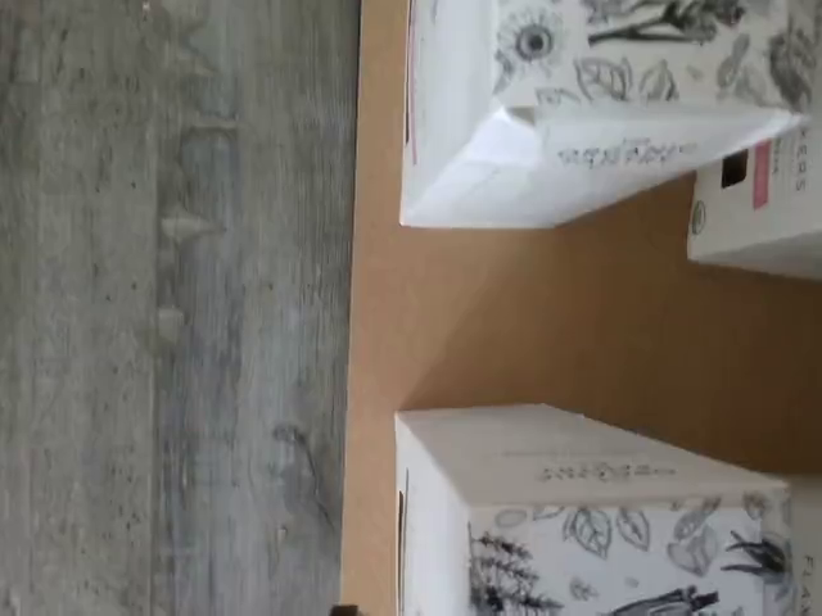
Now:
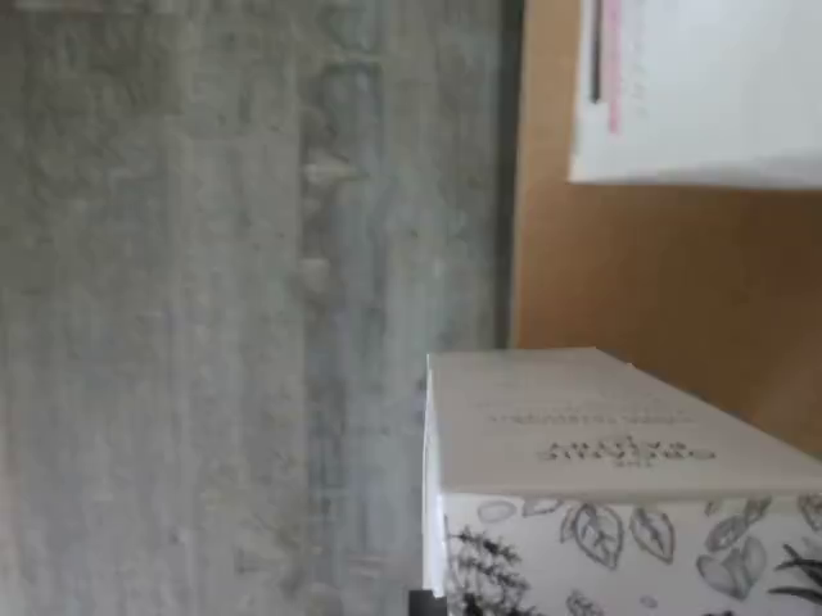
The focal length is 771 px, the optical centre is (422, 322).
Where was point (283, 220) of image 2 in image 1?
[137, 271]
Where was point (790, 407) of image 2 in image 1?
hidden
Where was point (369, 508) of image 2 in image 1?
[218, 567]
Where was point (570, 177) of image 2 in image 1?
[400, 221]
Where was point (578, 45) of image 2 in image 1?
[402, 104]
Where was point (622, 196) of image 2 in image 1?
[448, 240]
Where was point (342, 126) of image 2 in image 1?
[199, 184]
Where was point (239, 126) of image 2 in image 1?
[97, 181]
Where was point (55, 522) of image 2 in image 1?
out of view
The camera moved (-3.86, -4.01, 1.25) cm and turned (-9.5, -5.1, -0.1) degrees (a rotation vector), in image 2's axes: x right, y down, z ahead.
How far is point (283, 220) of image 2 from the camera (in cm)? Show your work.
In image 1: (137, 271)
Lens distortion: small
Corrected for the turn = (137, 271) rotated by (9.5, 5.1, 0.1) degrees = (207, 143)
Parallax in y = 143 − 220 = -77 px
Pixels from centre = 143 − 322 = -179 px
Depth = (focal length × move down − pixels from centre × move ahead) ÷ parallax = (771 × (-4.01) − (-179) × 1.25) ÷ (-77) = (-3091.71 − (-223.75)) ÷ (-77) = -2867.96 ÷ (-77) = 37.2 cm
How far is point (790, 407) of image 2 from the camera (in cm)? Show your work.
In image 1: hidden, so can't triangulate
Depth ≈ 32.1 cm
